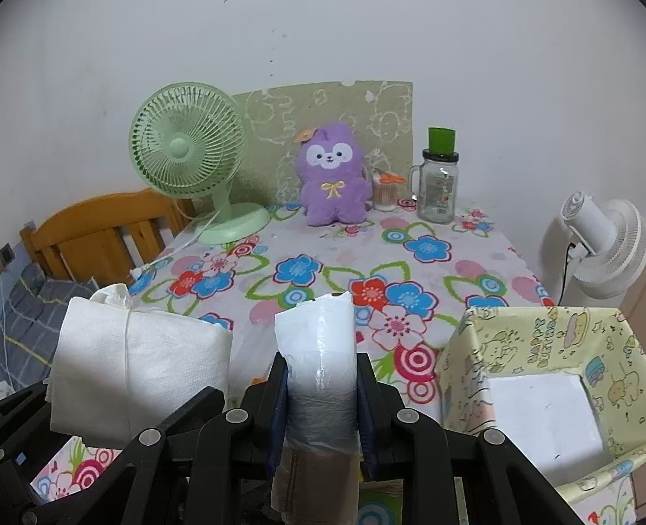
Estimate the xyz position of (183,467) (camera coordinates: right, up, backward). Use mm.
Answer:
(-38, -54, -55)

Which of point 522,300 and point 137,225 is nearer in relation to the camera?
point 522,300

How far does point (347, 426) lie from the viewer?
0.297ft

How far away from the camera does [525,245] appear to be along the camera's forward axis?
68.6 cm

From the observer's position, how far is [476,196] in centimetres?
63.6

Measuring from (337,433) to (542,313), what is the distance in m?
0.20

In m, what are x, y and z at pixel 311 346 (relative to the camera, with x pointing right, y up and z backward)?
(-0.004, -0.031, -0.103)

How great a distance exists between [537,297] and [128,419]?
0.47 metres

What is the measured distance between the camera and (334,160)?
532 mm

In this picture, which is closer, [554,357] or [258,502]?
[258,502]

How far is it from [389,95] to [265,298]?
494 millimetres

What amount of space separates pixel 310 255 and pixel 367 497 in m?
0.36

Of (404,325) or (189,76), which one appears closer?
(404,325)

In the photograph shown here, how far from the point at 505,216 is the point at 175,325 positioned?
31.05 inches

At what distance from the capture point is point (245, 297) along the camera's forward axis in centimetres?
39.3

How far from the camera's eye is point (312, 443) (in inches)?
3.41

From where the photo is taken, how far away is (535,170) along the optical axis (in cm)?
56.9

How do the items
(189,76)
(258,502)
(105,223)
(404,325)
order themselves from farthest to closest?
1. (105,223)
2. (189,76)
3. (404,325)
4. (258,502)

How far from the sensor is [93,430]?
0.08 meters

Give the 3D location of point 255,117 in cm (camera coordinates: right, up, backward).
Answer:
(-15.1, 33.4, -58.1)

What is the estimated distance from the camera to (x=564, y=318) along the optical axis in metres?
0.18

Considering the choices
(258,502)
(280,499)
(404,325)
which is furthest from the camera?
(404,325)

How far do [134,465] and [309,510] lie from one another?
0.207 feet
